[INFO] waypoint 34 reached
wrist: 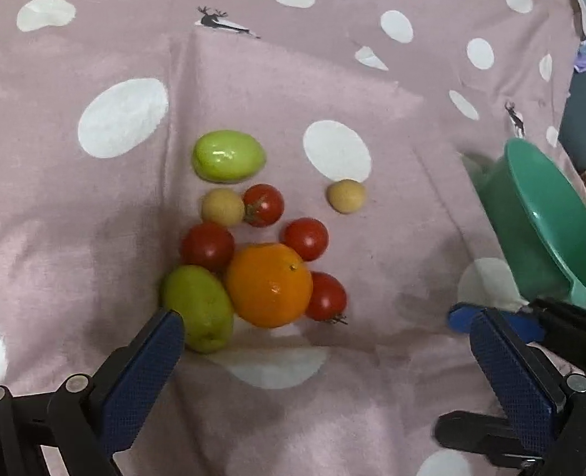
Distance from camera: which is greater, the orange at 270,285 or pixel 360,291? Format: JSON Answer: {"answer": "pixel 360,291"}
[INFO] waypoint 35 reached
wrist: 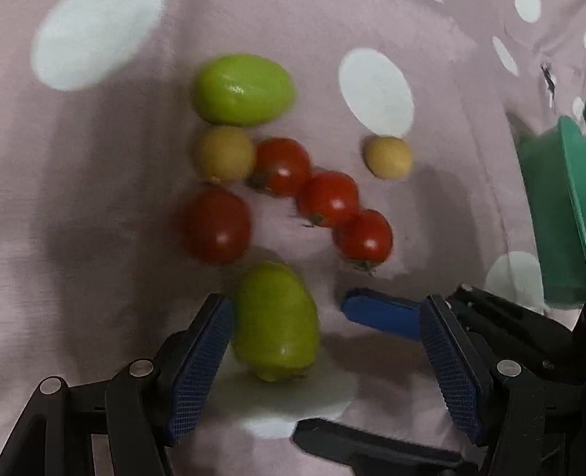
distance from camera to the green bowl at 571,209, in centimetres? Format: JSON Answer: {"answer_cm": 19.5}
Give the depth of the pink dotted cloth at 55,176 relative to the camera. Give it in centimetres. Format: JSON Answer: {"answer_cm": 10.0}
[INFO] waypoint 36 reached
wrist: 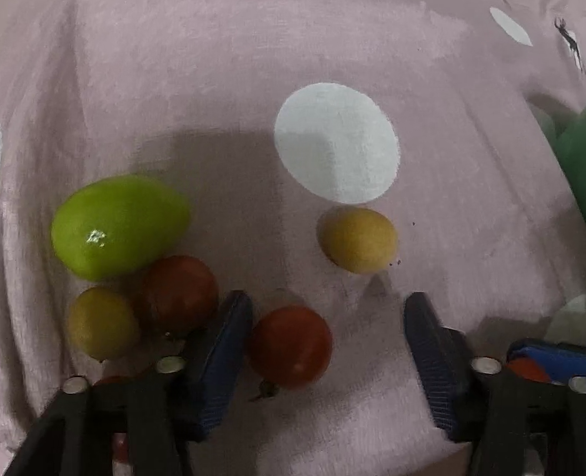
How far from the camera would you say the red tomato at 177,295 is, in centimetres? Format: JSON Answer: {"answer_cm": 10.6}
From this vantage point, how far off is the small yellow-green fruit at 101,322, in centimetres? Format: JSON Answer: {"answer_cm": 9.4}
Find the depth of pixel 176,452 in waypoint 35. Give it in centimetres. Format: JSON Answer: {"answer_cm": 9.4}
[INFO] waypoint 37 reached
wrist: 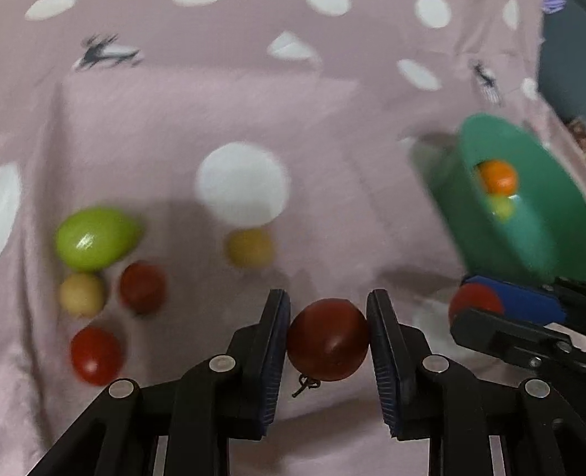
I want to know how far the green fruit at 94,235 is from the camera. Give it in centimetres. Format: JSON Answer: {"answer_cm": 16.2}
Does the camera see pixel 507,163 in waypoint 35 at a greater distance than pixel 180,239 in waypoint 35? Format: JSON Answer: {"answer": true}
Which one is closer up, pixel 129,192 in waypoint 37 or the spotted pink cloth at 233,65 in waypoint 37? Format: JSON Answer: {"answer": "pixel 129,192 in waypoint 37"}
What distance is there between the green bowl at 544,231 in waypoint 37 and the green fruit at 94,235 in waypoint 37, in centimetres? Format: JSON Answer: {"answer_cm": 41.7}
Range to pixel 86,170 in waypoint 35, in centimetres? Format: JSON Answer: {"answer_cm": 10.3}
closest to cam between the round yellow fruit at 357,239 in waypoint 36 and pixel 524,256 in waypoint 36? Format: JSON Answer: {"answer": "round yellow fruit at 357,239 in waypoint 36"}
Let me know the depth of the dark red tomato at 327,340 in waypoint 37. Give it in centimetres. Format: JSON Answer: {"answer_cm": 10.8}
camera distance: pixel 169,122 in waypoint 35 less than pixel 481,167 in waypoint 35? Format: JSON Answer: {"answer": true}
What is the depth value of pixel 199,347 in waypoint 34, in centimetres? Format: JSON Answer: {"answer_cm": 15.1}
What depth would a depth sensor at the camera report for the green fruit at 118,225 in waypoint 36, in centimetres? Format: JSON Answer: {"answer_cm": 9.8}
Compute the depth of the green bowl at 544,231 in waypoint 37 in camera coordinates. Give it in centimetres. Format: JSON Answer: {"answer_cm": 31.2}
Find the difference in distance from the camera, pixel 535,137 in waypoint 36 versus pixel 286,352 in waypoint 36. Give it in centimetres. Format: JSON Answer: {"answer_cm": 5.9}
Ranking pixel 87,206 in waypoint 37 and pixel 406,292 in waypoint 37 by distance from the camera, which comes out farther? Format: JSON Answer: {"answer": "pixel 406,292 in waypoint 37"}
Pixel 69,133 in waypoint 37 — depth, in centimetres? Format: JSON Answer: {"answer_cm": 19.9}
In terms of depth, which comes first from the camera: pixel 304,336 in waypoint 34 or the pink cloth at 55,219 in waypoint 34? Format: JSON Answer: {"answer": "pink cloth at 55,219 in waypoint 34"}
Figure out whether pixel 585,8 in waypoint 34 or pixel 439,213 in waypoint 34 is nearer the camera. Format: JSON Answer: {"answer": "pixel 439,213 in waypoint 34"}
